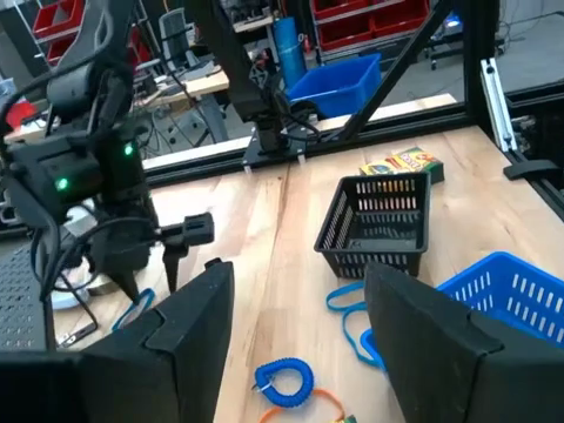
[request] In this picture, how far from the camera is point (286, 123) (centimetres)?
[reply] about 74.7 cm
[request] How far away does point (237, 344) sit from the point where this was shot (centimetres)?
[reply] about 39.3 cm
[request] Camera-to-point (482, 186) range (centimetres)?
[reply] about 51.6 cm
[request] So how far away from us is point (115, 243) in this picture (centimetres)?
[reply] about 36.5 cm
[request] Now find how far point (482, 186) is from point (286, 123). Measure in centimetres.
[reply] about 37.3 cm
